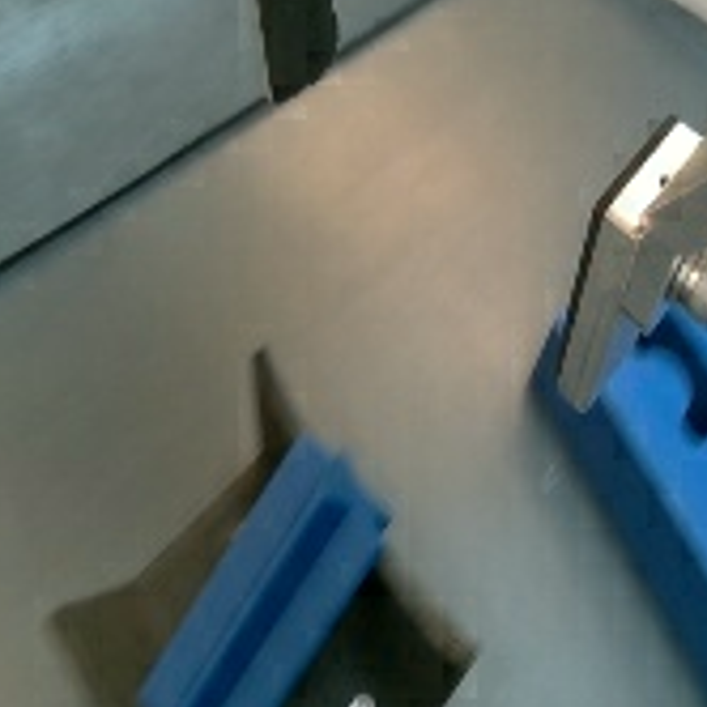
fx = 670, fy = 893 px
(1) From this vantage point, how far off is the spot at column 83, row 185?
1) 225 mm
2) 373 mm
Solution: 2)
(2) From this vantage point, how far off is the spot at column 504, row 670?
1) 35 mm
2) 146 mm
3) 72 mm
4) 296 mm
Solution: 4)
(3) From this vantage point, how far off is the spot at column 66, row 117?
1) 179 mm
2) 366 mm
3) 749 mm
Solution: 2)
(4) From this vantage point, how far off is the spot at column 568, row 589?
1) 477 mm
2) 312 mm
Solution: 2)
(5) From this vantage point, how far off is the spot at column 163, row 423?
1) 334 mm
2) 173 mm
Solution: 1)
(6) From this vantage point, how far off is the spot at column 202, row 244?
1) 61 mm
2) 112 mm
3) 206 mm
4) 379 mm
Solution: 4)
